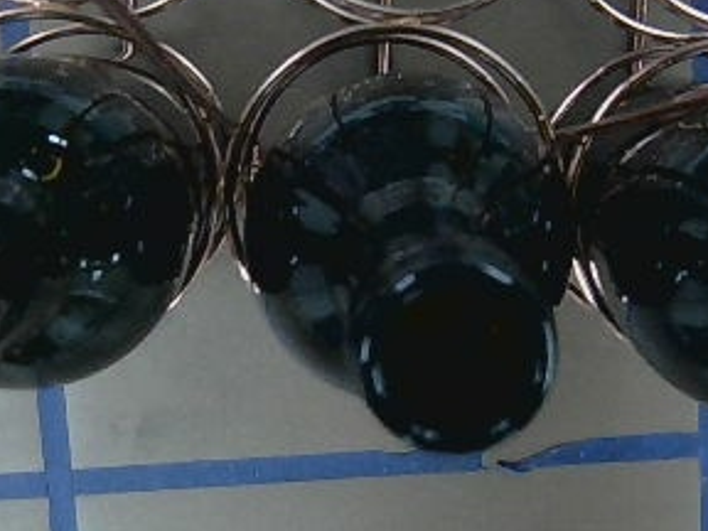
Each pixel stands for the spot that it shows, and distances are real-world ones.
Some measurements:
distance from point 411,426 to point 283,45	10 inches
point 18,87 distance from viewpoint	9 inches
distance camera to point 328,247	9 inches
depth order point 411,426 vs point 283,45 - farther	point 283,45
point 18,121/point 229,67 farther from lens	point 229,67
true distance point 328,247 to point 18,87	3 inches
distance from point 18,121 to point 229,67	7 inches
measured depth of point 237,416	16 inches
